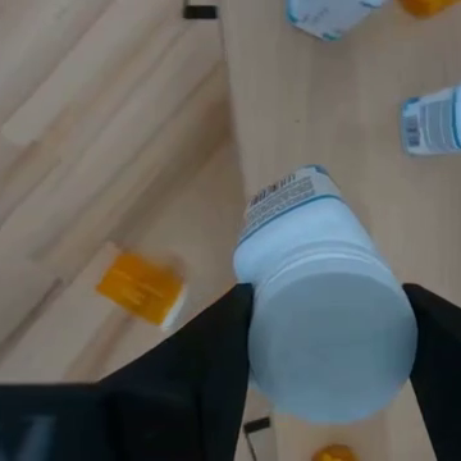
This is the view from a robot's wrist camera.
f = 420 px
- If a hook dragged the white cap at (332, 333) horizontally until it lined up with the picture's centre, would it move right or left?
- left
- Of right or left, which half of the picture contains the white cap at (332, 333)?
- right
